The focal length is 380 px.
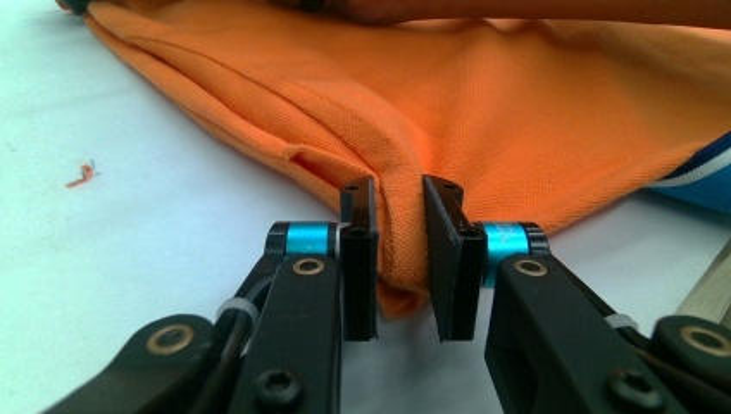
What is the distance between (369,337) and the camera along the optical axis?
8.6cm

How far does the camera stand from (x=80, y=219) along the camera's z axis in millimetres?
114

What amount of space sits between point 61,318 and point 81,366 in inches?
0.62

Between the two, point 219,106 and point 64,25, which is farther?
point 64,25

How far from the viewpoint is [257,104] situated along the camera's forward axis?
0.123 meters

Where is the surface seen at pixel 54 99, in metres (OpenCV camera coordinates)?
(-0.131, -0.045, 0.156)

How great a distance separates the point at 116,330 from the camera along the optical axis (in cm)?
9.2

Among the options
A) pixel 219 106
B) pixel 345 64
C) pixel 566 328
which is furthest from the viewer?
pixel 345 64

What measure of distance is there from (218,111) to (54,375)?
0.284ft

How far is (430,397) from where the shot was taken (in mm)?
87

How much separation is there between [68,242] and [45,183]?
0.031 meters

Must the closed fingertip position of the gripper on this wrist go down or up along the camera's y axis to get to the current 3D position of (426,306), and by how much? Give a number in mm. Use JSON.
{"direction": "down", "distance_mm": 22}

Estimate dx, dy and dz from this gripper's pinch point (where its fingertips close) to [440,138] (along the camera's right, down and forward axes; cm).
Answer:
(1.6, -2.6, 1.9)

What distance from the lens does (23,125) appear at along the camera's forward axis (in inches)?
5.63

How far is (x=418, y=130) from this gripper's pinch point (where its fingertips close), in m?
0.037

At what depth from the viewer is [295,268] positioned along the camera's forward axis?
0.230 ft

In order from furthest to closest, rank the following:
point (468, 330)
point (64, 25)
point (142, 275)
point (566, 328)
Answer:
1. point (64, 25)
2. point (142, 275)
3. point (468, 330)
4. point (566, 328)

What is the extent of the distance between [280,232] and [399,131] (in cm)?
5.2

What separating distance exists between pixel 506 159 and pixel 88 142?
0.495 ft

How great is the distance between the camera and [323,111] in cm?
11.5

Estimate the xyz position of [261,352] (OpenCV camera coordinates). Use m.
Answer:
(-0.014, 0.020, 0.052)

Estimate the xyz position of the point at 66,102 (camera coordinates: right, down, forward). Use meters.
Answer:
(-0.125, -0.044, 0.155)

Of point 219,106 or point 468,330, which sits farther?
point 219,106

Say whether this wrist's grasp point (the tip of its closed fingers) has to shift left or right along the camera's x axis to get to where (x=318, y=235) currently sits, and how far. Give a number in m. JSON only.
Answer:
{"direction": "left", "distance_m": 0.020}

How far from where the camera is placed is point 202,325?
0.060m

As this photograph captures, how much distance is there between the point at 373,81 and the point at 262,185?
2.76 inches

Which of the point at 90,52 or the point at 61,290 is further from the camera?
the point at 90,52
